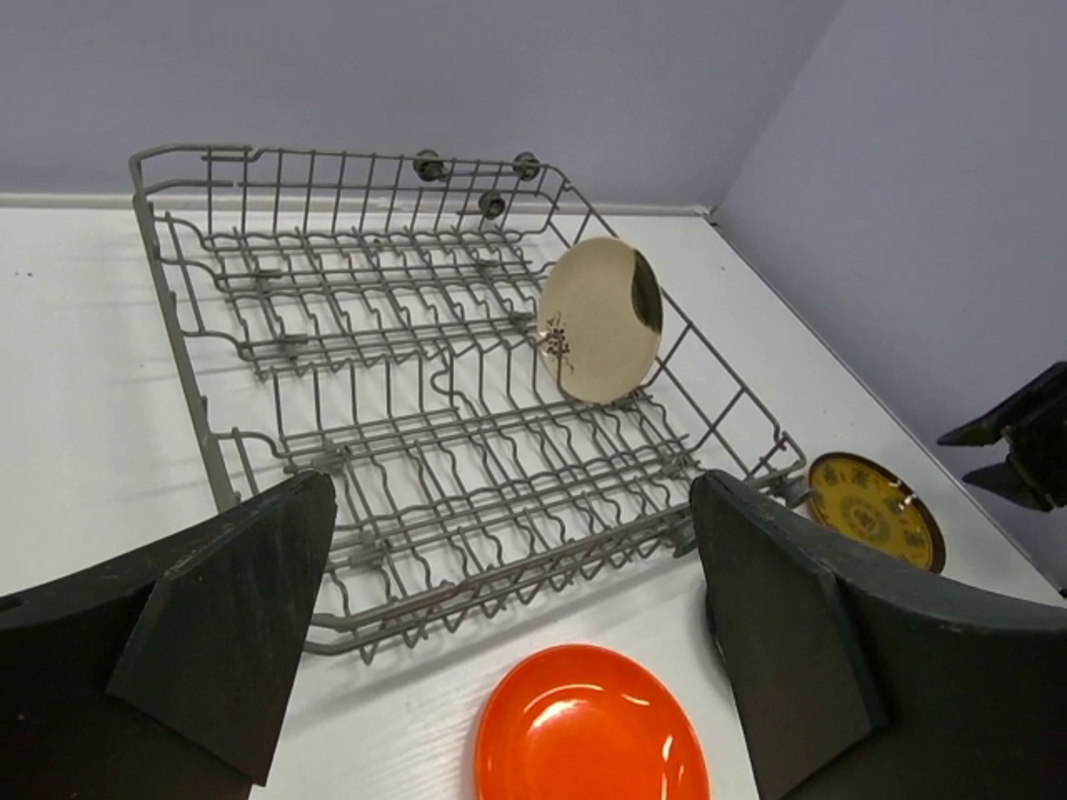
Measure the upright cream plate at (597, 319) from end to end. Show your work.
Real span ≈ 14.9 cm
Opposite edges: (600, 237), (600, 404)
Span in pixels = 404 - 237 = 167 px
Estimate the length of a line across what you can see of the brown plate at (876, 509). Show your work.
Real span ≈ 14.2 cm
Opposite edges: (808, 476), (940, 534)
Span in pixels = √((940 - 808)² + (534 - 476)²) = 144 px
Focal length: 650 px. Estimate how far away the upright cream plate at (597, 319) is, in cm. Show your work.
Distance from the camera = focal length × real span / span in pixels = 650 × 14.9 / 167 = 58.0 cm
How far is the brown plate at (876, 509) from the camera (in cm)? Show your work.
Distance from the camera = focal length × real span / span in pixels = 650 × 14.2 / 144 = 64.1 cm
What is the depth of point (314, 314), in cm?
58.0
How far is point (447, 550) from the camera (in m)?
0.466
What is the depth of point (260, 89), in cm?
59.1
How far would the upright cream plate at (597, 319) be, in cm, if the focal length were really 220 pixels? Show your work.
Distance from the camera = focal length × real span / span in pixels = 220 × 14.9 / 167 = 19.6 cm
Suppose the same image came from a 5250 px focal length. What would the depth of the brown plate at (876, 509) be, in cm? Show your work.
Distance from the camera = focal length × real span / span in pixels = 5250 × 14.2 / 144 = 517.7 cm
